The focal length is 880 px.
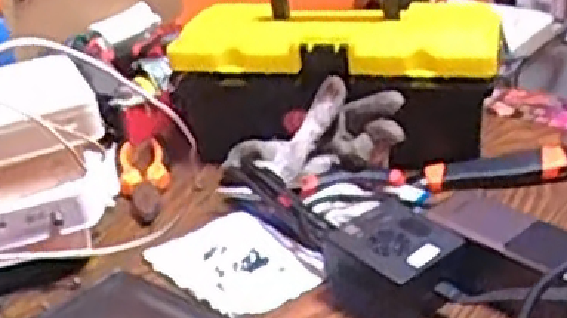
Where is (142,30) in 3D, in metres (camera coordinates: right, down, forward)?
(-0.158, -0.145, 1.004)

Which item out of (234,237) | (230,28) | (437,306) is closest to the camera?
(437,306)

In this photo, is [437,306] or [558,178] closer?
[437,306]

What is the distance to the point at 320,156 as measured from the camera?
0.775m

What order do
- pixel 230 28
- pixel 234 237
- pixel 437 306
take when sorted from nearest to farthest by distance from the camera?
1. pixel 437 306
2. pixel 234 237
3. pixel 230 28

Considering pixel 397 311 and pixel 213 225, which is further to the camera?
pixel 213 225

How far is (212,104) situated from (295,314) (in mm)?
259

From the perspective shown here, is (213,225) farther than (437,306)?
Yes

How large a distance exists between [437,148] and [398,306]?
196 mm

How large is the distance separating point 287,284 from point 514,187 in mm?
232

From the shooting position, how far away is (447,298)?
2.014 feet

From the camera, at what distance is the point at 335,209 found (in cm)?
72.9

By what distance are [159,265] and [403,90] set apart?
0.818 feet

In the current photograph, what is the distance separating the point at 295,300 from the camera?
0.653 m

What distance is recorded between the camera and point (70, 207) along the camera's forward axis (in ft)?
2.216

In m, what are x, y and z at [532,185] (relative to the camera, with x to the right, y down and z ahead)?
(0.218, 0.023, 0.768)

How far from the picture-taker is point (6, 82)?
0.706m

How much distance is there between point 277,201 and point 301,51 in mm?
139

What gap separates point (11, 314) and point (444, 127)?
38.8cm

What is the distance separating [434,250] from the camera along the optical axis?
0.615 metres

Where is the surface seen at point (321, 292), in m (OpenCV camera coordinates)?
(0.029, 0.100, 0.659)

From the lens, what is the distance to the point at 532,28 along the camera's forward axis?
128.1 centimetres

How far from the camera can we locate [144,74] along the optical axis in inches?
36.78
